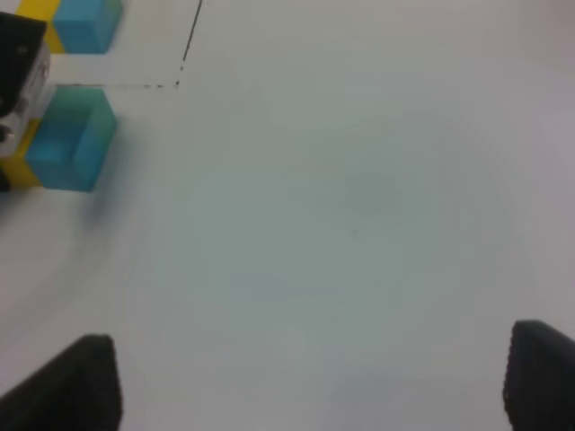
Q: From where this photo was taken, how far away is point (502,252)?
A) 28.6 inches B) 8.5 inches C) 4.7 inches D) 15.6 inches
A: D)
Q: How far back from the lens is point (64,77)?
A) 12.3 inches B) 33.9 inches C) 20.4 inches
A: C)
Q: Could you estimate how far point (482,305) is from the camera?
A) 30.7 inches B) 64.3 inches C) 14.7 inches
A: C)
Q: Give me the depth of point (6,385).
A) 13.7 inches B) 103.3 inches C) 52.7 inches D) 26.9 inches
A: A)
